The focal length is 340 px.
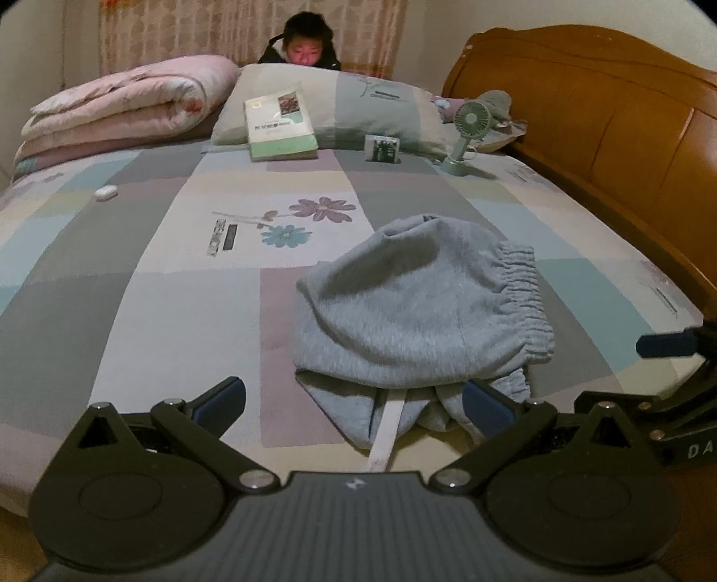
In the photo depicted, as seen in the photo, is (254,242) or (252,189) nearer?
(254,242)

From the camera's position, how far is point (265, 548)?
4.2 cm

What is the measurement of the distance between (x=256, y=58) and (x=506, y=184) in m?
2.074

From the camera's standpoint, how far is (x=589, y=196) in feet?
2.553

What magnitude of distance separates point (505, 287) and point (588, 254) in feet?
1.456

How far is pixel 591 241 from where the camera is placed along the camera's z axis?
1.978 ft

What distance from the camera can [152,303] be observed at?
0.332 m

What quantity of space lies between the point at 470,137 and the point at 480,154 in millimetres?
355

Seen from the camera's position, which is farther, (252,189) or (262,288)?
(252,189)

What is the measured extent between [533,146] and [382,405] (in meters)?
1.190

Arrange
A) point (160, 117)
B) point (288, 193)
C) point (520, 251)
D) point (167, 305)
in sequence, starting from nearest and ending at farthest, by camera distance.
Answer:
point (520, 251), point (167, 305), point (288, 193), point (160, 117)

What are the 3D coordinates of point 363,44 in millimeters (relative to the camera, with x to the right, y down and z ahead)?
(63, -1906, 1921)

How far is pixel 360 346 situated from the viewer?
0.254 metres

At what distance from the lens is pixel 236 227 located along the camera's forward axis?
1.567 ft

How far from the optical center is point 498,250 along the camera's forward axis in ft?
0.949

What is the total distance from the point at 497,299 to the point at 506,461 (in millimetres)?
221

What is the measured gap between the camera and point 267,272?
0.398 m

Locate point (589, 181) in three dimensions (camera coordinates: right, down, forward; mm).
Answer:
(718, -372, 787)

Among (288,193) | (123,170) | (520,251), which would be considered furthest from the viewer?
(123,170)

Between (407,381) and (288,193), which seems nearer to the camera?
(407,381)

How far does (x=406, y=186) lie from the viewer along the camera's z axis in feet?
2.188

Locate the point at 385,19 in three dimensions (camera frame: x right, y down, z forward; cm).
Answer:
(22.9, -209.8, 179.8)

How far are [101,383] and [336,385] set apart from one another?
0.228 m
